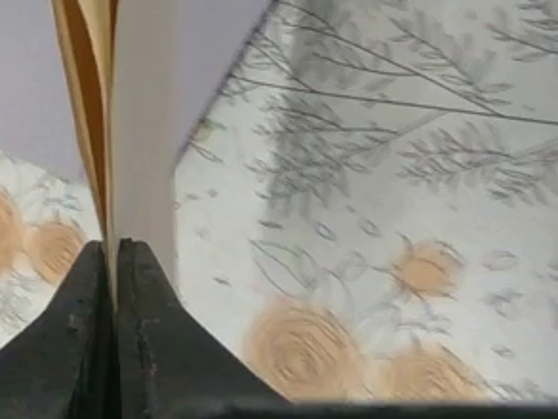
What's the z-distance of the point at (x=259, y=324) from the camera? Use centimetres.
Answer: The depth is 29.6 centimetres.
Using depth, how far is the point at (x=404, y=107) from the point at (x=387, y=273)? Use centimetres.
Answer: About 5.3 centimetres.
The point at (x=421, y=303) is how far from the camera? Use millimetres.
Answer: Approximately 273 millimetres.
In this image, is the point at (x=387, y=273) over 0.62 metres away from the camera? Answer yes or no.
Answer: No
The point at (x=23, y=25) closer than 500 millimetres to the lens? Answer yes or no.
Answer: Yes
